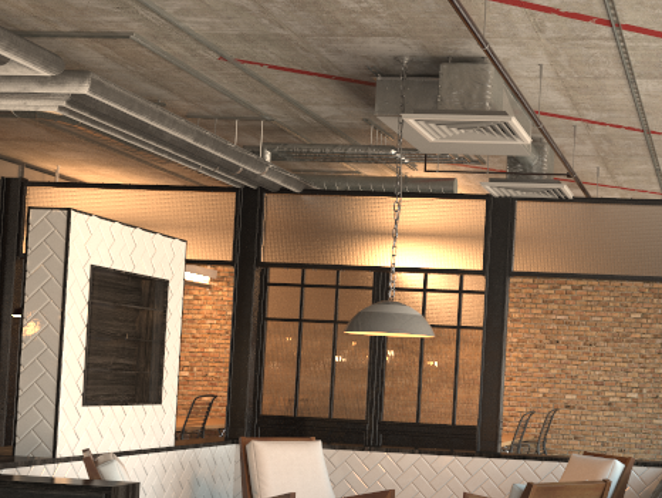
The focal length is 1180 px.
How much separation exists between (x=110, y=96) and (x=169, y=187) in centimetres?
309

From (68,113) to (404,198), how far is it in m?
2.79

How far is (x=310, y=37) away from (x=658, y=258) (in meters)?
3.35

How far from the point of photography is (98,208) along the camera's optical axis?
9.98 m

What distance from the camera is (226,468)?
332 inches

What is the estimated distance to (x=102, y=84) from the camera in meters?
6.61

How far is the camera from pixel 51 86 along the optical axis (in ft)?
21.6

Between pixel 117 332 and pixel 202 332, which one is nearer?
pixel 117 332

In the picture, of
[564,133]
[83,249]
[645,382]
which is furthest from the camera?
[645,382]

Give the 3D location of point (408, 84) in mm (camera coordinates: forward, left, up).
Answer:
(7147, -472, 962)

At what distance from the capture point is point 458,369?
9.95m

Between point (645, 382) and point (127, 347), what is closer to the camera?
point (127, 347)

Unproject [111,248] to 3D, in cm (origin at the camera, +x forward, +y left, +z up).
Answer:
(696, 116, -1)

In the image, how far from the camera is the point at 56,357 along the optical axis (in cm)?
650

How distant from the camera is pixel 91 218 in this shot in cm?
676

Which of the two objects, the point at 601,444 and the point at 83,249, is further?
the point at 601,444

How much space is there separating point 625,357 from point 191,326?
525 centimetres

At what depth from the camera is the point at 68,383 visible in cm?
656

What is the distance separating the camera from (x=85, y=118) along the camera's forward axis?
7438mm

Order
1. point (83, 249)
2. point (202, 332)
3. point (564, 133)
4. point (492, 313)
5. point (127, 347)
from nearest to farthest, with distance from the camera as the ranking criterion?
point (83, 249)
point (127, 347)
point (564, 133)
point (492, 313)
point (202, 332)

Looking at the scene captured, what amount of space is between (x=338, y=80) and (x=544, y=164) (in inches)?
72.4

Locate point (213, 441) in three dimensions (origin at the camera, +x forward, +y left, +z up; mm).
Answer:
(8260, 760, -1311)

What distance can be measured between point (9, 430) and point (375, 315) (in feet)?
15.1
